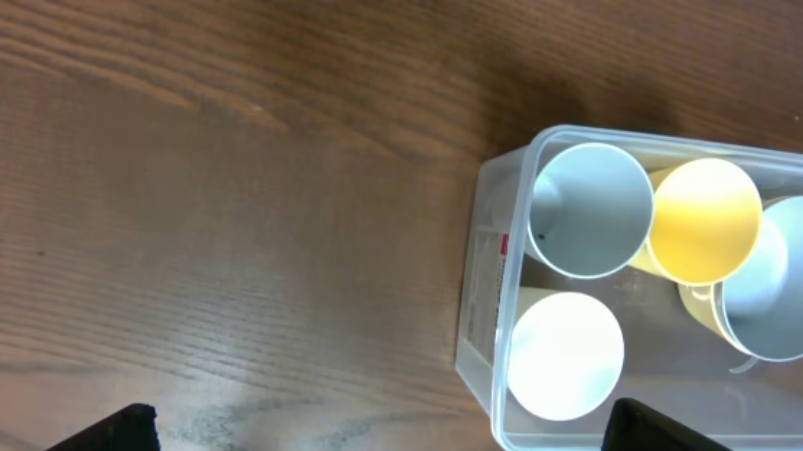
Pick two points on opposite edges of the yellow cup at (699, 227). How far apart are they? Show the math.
Actual span ~ 7.6 cm
Edges: (686, 285), (715, 158)
Apparent span = sqrt((715 - 686)**2 + (285 - 158)**2) = 130 px
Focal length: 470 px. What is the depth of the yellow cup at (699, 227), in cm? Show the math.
Distance from the camera = focal length * actual span / apparent span = 470 * 7.6 / 130 = 27.5 cm
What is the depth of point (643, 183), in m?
0.269
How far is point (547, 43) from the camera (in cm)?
33.8
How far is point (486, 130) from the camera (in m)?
0.338
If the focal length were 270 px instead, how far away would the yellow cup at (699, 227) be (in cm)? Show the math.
Distance from the camera = focal length * actual span / apparent span = 270 * 7.6 / 130 = 15.8 cm
